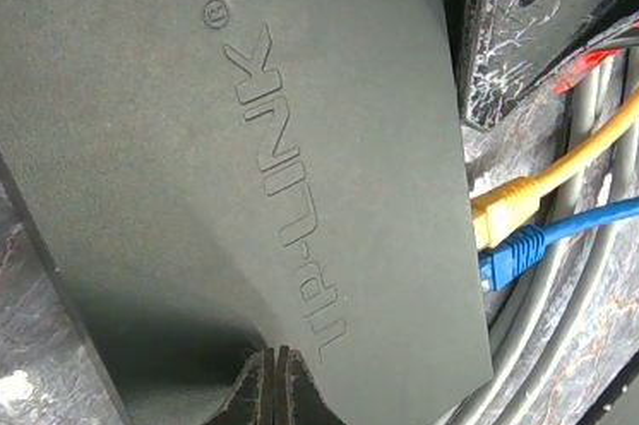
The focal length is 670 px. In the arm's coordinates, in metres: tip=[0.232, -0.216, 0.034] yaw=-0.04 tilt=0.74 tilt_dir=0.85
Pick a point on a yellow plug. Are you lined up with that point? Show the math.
Yellow plug: pixel (502, 209)
Where the gripper would land if it went straight down: (263, 357)
Error right in the image ≈ 0.081 m
Error up in the image ≈ 0.023 m
Image right, in the arm's axes = (cos(yaw), sin(yaw)) = (cos(-0.04), sin(-0.04)) = (0.999, -0.040)
Image up, in the arm's axes = (-sin(yaw), cos(yaw)) = (0.040, 0.999)
Move = error right × image right + error up × image up = 0.081 × (0.999, -0.040) + 0.023 × (0.040, 0.999) = (0.082, 0.020) m
Target = tip + move = (0.232, -0.216) + (0.082, 0.020) = (0.314, -0.196) m
Distance to move = √(0.082² + 0.020²) = 0.084 m
Lined up (within 0.02 m)? 0.084 ≥ 0.02, so no
